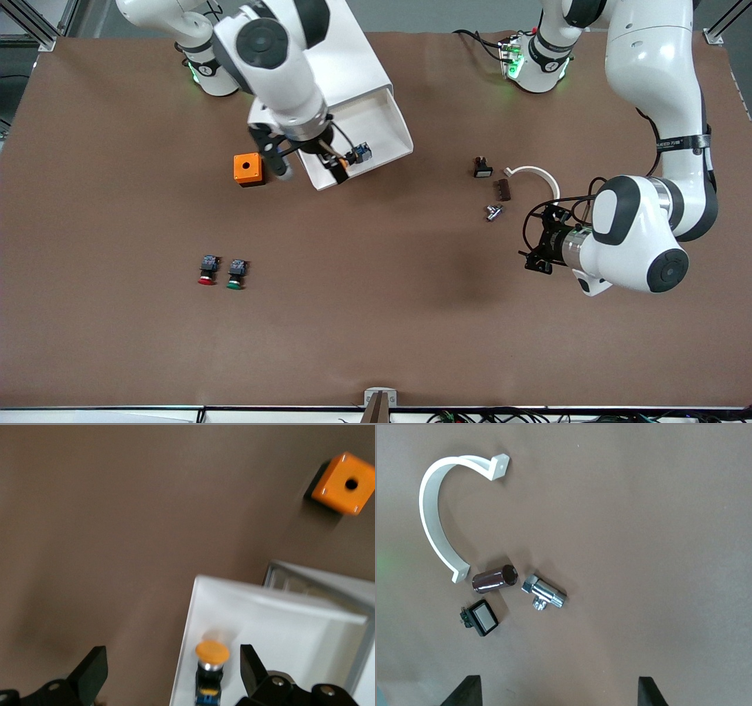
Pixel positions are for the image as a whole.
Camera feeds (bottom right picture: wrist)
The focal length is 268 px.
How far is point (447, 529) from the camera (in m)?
0.384
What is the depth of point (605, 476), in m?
0.273
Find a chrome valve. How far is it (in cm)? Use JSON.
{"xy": [543, 592], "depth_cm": 34.9}
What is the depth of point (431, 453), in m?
0.335
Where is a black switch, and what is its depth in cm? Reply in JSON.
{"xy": [479, 618], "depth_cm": 40.8}
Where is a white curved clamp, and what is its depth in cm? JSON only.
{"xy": [433, 512], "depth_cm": 36.8}
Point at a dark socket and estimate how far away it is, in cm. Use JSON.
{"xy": [493, 578], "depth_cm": 35.9}
